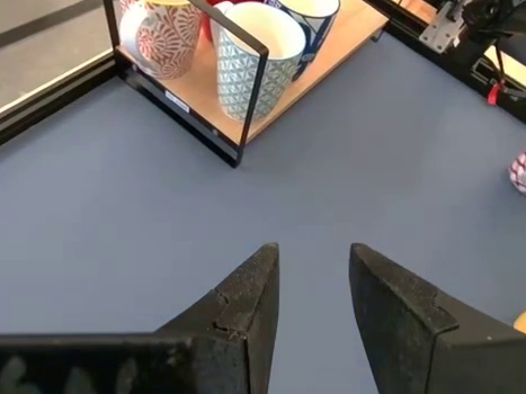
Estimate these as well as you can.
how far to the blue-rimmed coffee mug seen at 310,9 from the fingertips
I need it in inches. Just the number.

14.3

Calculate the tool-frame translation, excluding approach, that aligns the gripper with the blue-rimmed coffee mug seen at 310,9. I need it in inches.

0.7 right and 4.3 up

